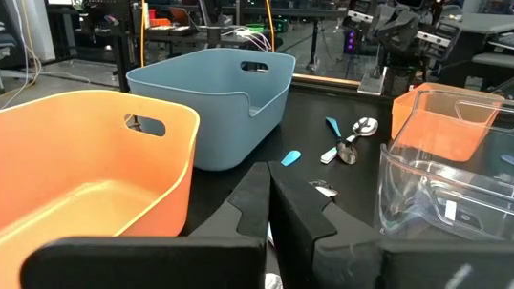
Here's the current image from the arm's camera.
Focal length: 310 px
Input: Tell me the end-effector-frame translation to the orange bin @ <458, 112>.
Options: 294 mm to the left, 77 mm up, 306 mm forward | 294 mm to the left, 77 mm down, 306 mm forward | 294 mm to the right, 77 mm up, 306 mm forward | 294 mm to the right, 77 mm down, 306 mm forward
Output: 294 mm to the right, 77 mm down, 306 mm forward
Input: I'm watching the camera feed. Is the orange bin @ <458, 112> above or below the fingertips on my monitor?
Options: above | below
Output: above
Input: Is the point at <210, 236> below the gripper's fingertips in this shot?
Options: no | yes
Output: yes
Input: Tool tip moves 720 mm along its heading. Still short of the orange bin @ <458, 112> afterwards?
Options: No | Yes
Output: No
